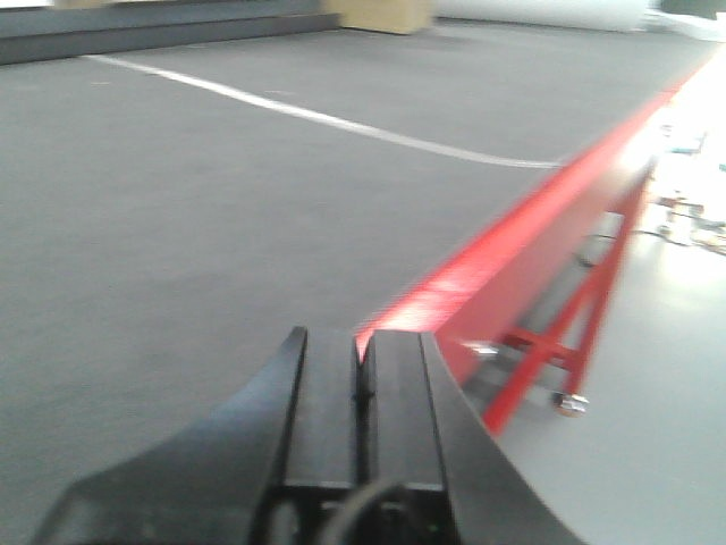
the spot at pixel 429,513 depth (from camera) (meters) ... 0.074
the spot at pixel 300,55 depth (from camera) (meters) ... 1.177
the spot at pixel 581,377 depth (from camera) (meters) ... 1.282
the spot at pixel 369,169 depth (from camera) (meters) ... 0.576
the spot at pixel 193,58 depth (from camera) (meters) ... 1.087
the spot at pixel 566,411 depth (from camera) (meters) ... 1.311
